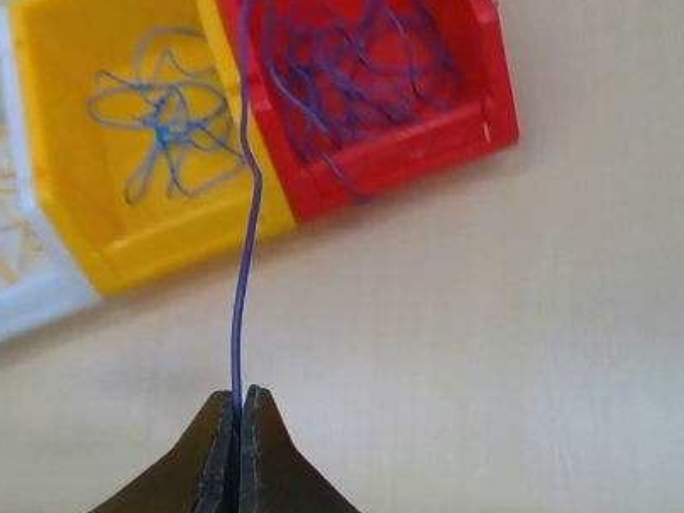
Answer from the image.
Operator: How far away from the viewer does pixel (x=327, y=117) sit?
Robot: 15.8 in.
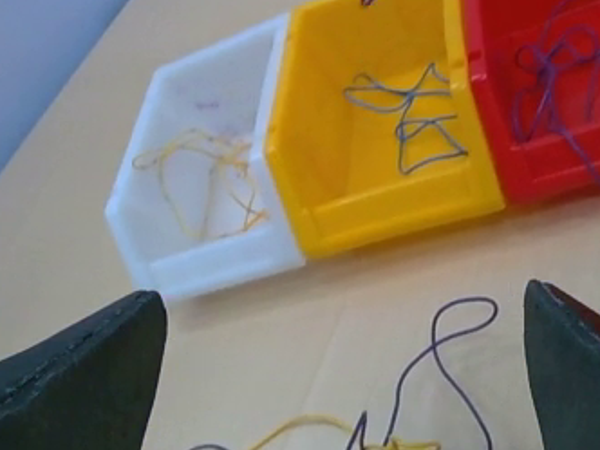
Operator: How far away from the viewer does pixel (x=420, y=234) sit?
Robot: 16.3 in.
